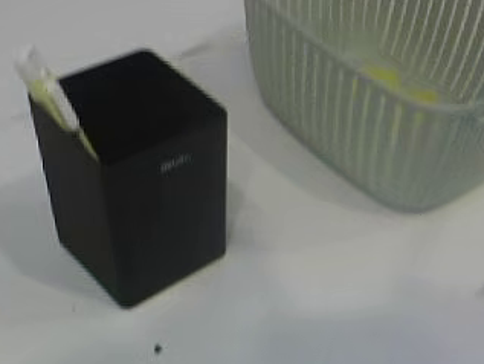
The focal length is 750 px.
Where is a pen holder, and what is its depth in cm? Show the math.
Location: (139, 211)
Endpoints: (117, 61), (165, 286)
Size in pixels = sqrt((165 - 117)^2 + (286 - 61)^2) = 230 px
Actual size ≈ 12.7 cm
Depth = focal length * actual size / size in pixels = 750 * 12.7 / 230 = 41.4 cm
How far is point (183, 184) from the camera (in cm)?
39.5
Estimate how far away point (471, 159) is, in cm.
47.1
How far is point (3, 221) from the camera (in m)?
0.465
